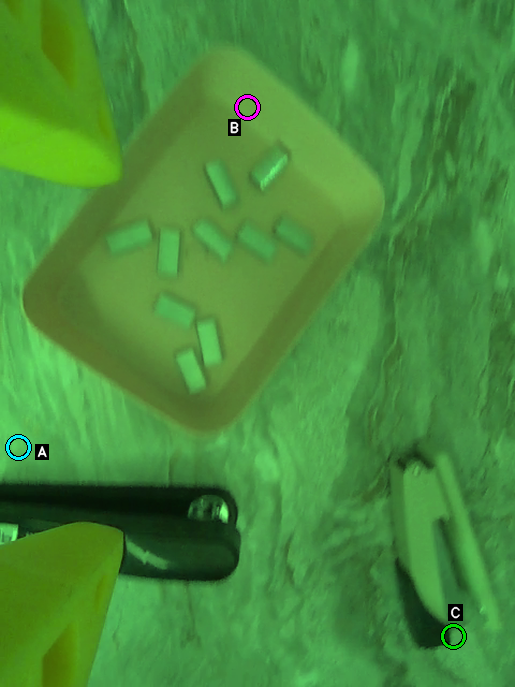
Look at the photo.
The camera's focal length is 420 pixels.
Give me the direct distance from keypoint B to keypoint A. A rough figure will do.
Roughly 10 inches in a straight line.
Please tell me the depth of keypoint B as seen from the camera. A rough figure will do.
Around 10 inches.
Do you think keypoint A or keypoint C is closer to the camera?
I'd say keypoint A.
